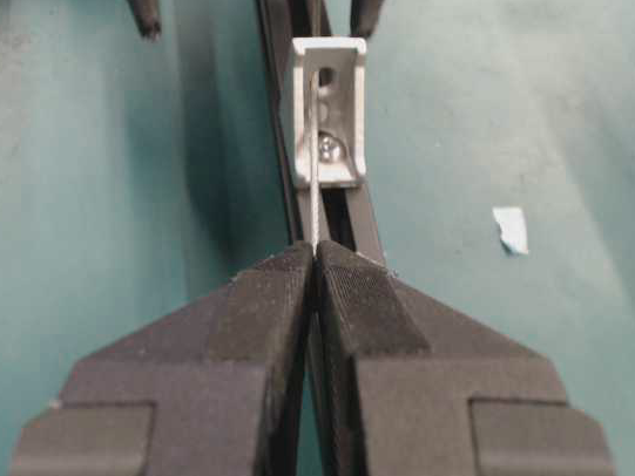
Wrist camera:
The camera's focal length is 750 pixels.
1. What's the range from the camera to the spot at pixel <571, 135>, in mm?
Close to 275 millimetres.
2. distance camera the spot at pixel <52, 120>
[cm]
23.8 centimetres from the camera.
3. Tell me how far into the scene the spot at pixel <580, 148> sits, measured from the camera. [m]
0.272 metres from the camera.
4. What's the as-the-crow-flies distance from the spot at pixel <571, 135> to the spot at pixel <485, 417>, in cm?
Roughly 23.3 centimetres.
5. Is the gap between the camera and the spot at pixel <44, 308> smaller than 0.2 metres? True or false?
True.
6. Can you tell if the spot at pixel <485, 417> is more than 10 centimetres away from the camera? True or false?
False.
